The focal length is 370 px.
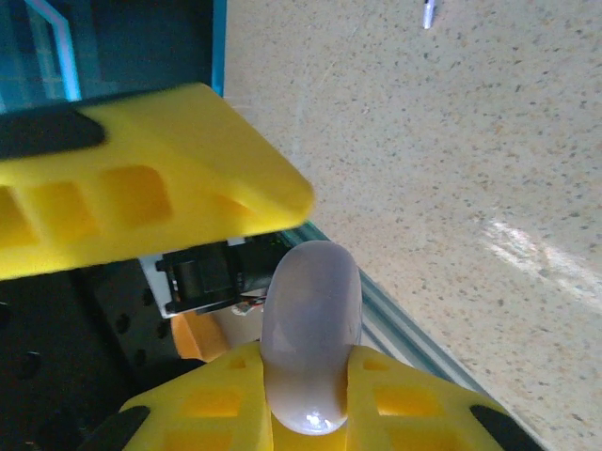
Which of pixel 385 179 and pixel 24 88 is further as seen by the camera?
pixel 24 88

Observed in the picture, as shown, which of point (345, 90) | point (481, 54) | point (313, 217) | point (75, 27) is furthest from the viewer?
point (75, 27)

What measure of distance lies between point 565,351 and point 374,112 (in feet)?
0.708

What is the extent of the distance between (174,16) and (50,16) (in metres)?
0.166

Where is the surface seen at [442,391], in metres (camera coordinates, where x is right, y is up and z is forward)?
(0.026, -0.030, 0.067)

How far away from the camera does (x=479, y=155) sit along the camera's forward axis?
0.235 meters

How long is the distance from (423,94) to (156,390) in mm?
260

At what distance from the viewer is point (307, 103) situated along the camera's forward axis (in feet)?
1.281

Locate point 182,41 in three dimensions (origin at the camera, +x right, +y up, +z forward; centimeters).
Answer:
(-19.5, 30.4, 59.2)

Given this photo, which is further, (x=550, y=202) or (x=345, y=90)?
(x=345, y=90)

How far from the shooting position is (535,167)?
8.18 inches

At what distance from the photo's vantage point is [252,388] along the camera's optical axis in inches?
2.72

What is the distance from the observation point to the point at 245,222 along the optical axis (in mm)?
64

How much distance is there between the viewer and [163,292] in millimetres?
406

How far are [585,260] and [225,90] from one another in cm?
52.3

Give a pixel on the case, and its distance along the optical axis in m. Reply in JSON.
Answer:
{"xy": [310, 348], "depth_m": 0.078}

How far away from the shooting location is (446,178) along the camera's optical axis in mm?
259

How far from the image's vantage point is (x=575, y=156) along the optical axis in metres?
0.190
